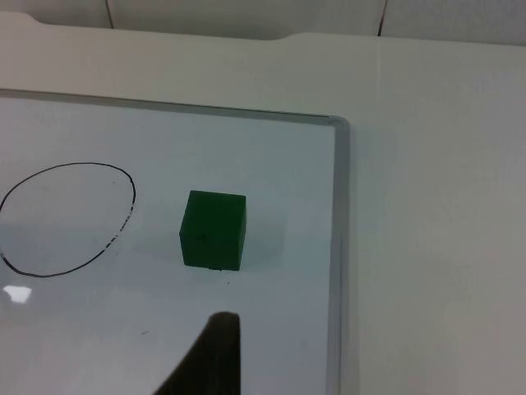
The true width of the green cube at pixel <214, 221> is 0.053 metres.
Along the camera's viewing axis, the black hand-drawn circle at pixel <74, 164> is 0.530 metres out.
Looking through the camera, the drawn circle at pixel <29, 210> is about 0.488 metres away.
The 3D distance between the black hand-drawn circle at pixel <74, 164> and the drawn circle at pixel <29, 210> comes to 0.069 metres.
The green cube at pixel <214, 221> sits 0.418 metres from the camera.
